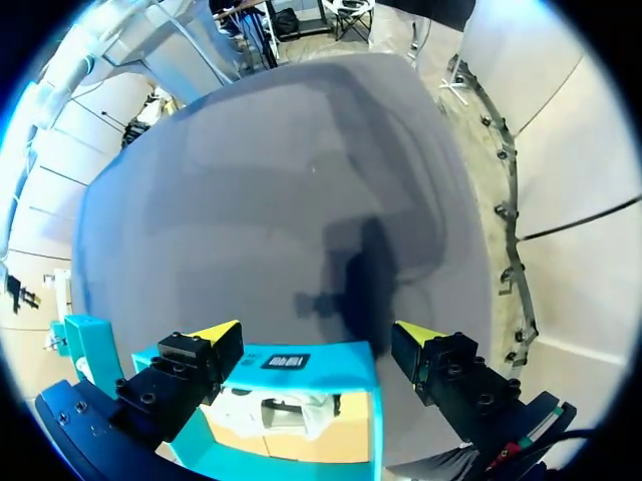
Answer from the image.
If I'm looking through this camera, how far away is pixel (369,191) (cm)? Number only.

33.0

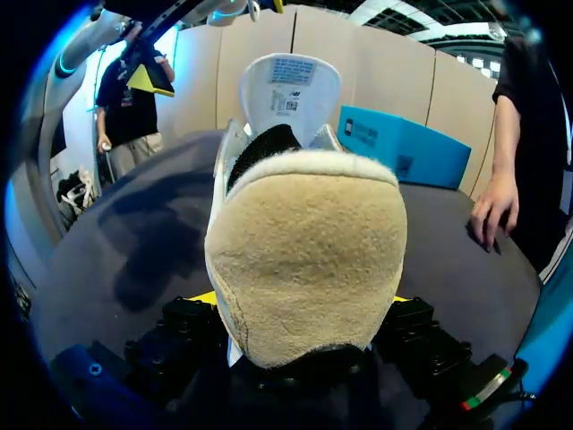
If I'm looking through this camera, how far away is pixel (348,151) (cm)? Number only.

52.9

